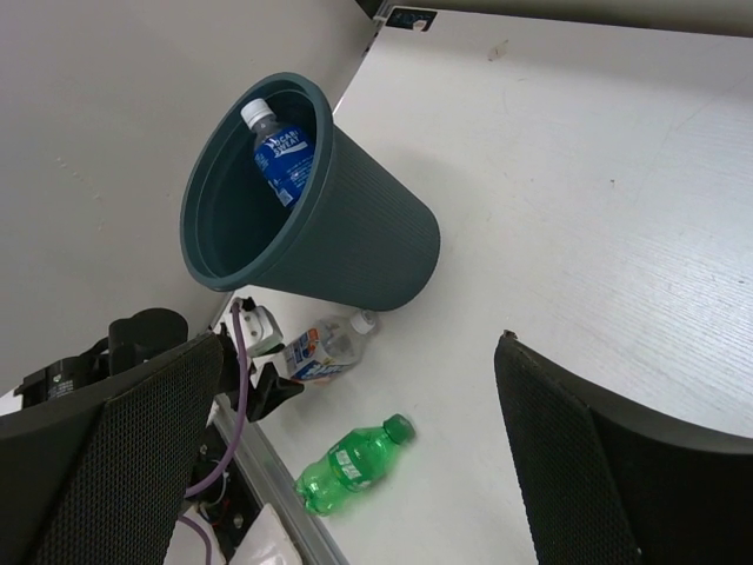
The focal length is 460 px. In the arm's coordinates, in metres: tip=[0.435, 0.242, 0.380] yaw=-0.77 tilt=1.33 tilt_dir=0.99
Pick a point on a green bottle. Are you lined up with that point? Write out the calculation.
Green bottle: pixel (361, 458)
Spot straight below the gripper: (619, 426)
Gap right in the picture ≈ -0.266 m
Gap up in the picture ≈ -0.025 m
Picture right, in the arm's axes = (cos(yaw), sin(yaw)) = (cos(-0.77), sin(-0.77)) = (0.718, -0.696)
Picture up, in the arm's axes = (-sin(yaw), cos(yaw)) = (0.696, 0.718)
Move = gap right × picture right + gap up × picture up = -0.266 × (0.718, -0.696) + (-0.025) × (0.696, 0.718) = (-0.208, 0.167) m
Target = tip + move = (0.435, 0.242) + (-0.208, 0.167) = (0.227, 0.409) m
Length of the move = √((-0.208)² + 0.167²) = 0.267 m
Lined up (within 0.02 m)? 0.267 ≥ 0.02, so no
